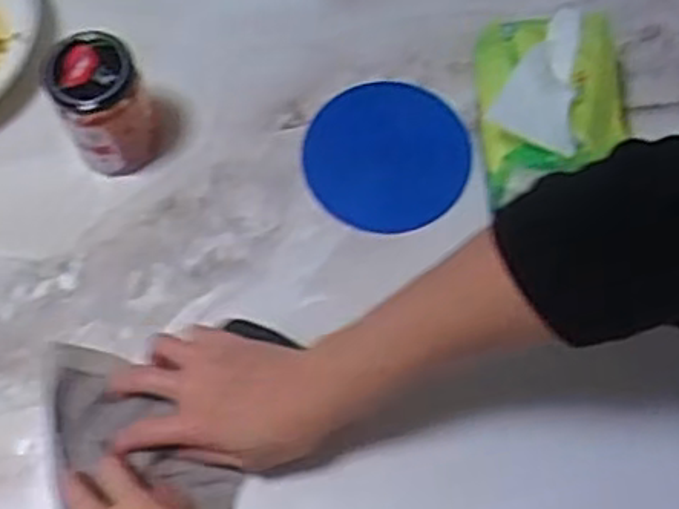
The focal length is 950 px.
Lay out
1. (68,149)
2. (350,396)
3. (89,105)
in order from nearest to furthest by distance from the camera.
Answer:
(350,396) → (89,105) → (68,149)

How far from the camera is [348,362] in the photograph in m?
0.58

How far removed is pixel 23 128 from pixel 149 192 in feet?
0.38

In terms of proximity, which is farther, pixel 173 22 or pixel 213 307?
pixel 173 22

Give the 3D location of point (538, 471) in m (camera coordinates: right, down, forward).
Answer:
(0.140, 0.152, 0.675)

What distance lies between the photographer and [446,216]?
723mm

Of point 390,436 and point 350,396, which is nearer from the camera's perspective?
point 350,396

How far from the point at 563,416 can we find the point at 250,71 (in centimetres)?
36.2

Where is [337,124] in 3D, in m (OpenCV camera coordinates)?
(-0.001, -0.104, 0.764)

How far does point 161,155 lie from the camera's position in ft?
2.45

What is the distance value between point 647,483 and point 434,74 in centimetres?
35.1

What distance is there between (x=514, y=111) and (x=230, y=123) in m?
0.23

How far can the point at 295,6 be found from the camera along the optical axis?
798 mm

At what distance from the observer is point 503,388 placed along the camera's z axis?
2.210 ft

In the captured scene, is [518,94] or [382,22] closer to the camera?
[518,94]

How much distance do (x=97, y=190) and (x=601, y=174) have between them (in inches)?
15.85

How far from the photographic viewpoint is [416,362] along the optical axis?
55.8cm

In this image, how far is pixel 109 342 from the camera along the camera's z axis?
70.1cm

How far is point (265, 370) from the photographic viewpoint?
0.62 metres

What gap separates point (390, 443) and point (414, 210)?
0.18 metres

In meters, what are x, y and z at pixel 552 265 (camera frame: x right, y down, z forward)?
(0.113, 0.006, 0.512)

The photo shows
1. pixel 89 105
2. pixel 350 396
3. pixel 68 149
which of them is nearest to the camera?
pixel 350 396

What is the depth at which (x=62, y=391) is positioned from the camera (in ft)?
2.17
